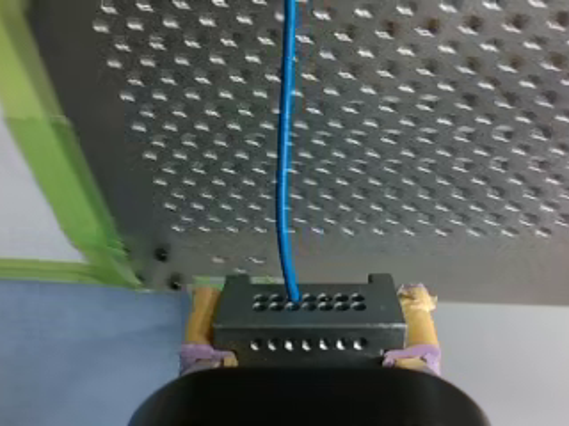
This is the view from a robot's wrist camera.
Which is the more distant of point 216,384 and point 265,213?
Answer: Point 265,213, I'd say.
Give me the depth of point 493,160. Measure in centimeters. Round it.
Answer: 30 centimeters or so.
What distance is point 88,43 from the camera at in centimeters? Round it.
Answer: Its depth is about 30 centimeters.
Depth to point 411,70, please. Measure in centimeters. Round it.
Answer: Roughly 28 centimeters from the viewpoint.
